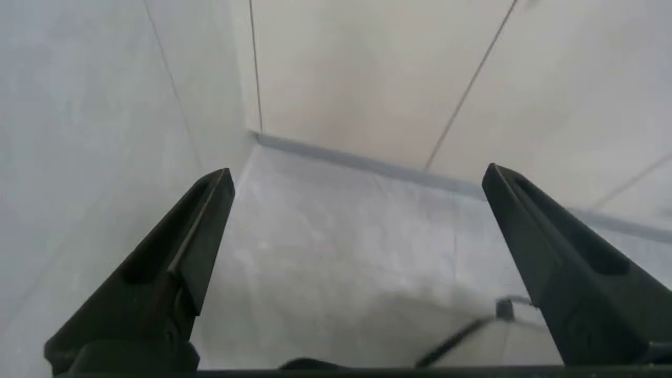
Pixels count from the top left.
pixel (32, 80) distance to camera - 26.1 cm
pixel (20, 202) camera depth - 27.8 cm
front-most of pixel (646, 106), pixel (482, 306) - Pixel (646, 106)
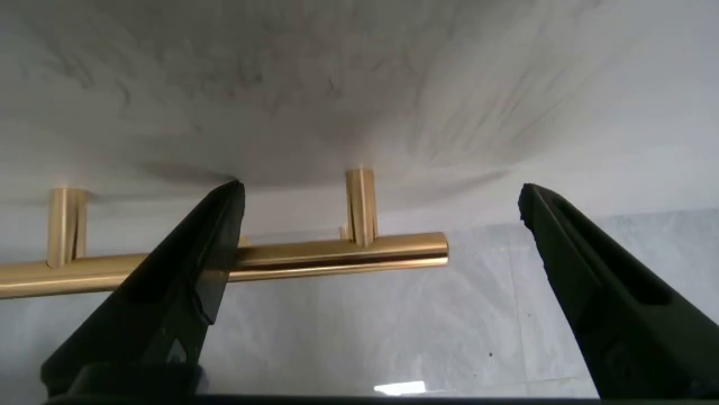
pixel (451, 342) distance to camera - 50.0 cm
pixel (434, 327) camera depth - 50.1 cm
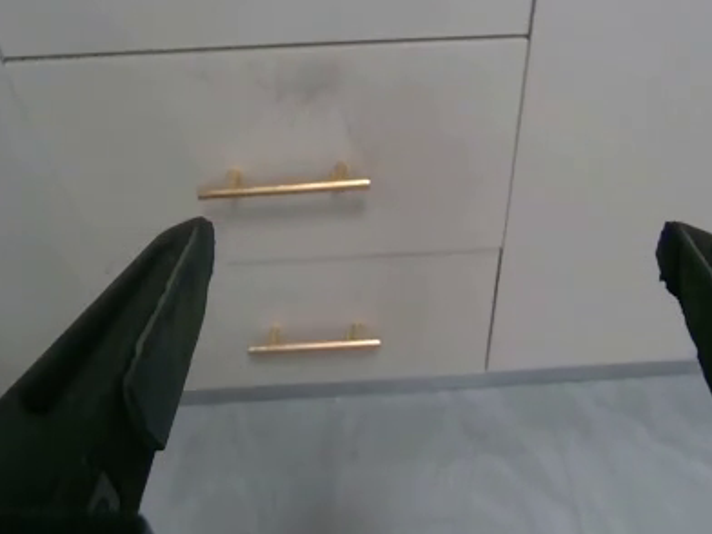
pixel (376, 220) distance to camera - 60.1 cm
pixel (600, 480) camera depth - 70.1 cm
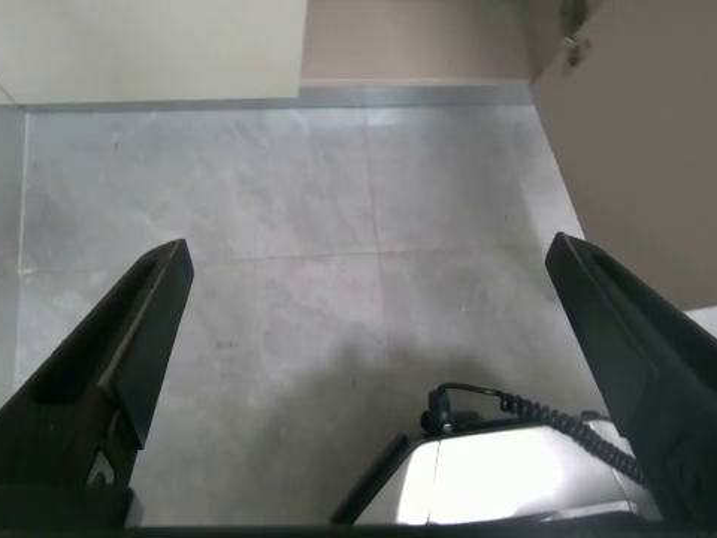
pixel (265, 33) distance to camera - 56.0 cm
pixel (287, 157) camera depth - 80.7 cm
